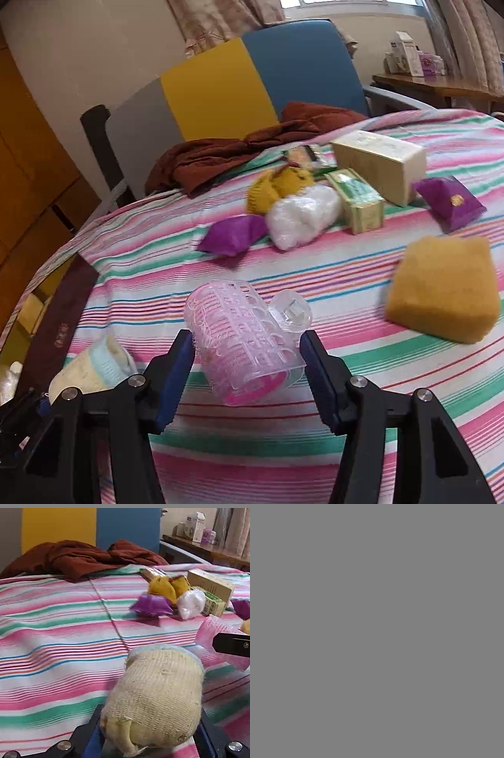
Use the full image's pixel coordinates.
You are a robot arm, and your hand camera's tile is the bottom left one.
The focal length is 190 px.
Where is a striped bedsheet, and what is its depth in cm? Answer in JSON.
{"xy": [27, 634], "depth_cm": 19.1}
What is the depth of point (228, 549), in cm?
133.7
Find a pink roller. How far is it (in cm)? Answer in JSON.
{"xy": [214, 632], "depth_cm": 17.8}
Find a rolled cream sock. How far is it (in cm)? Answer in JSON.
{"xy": [156, 699], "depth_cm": 9.0}
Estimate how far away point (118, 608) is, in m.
0.276
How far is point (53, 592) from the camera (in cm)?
28.9
